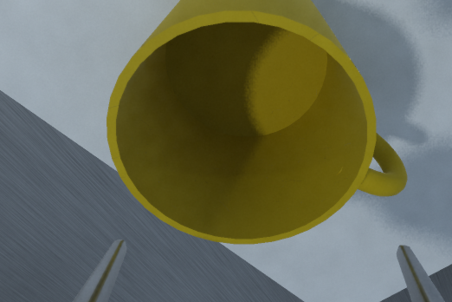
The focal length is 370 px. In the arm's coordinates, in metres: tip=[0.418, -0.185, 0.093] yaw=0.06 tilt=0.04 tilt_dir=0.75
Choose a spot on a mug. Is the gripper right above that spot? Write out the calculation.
Mug: pixel (246, 122)
Where the gripper would land: (258, 128)
Error right in the picture ≈ -0.007 m
Error up in the picture ≈ 0.003 m
Picture right, in the arm's axes = (cos(yaw), sin(yaw)) = (cos(0.06), sin(0.06)) = (0.998, 0.060)
Picture up, in the arm's axes = (-sin(yaw), cos(yaw)) = (-0.060, 0.998)
Move = error right * picture right + error up * picture up = -0.007 * (0.998, 0.060) + 0.003 * (-0.060, 0.998) = (-0.007, 0.003) m
Target = tip + move = (0.418, -0.185) + (-0.007, 0.003) = (0.411, -0.182) m
Length of the move = sqrt((-0.007)^2 + 0.003^2) = 0.008 m
Lined up (within 0.02 m)? 0.008 < 0.02, so yes
